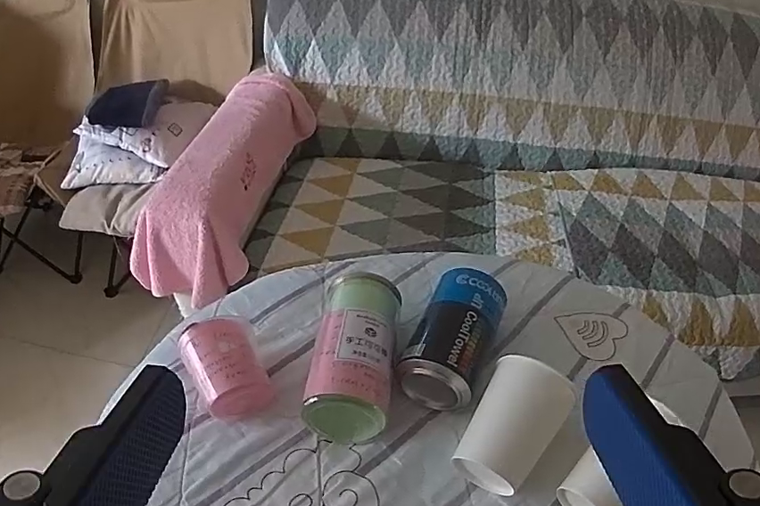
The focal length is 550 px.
Question: If tape were laid horizontally from the left edge of the picture, which would it reach only using more tape, the pink-and-green canister at (355,360) or the small pink canister at (226,369)?
Answer: the pink-and-green canister

Question: For a person standing opposite the camera and facing it, which side of the small pink canister at (226,369) is the dark CoolTowel can at (453,342) on from their point of view, right or left?
Answer: left

